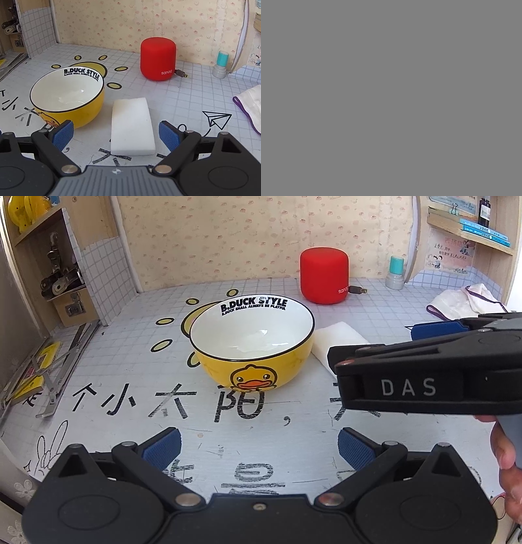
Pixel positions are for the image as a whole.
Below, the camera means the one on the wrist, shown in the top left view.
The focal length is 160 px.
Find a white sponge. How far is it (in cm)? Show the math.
Position in the image: (132, 126)
Edge pixels: (111, 128), (152, 125)
Size in the image = √((152 − 111)² + (128 − 125)²) = 41 px
Physical size ≈ 5.8 cm
Distance = focal length × physical size / size in the image = 160 × 5.8 / 41 = 22.6 cm
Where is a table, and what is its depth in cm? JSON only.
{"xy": [181, 99], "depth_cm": 29.1}
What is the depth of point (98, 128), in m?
0.246
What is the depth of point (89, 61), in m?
0.434
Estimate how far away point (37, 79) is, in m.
0.375
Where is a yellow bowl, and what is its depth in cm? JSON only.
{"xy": [68, 100], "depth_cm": 26.7}
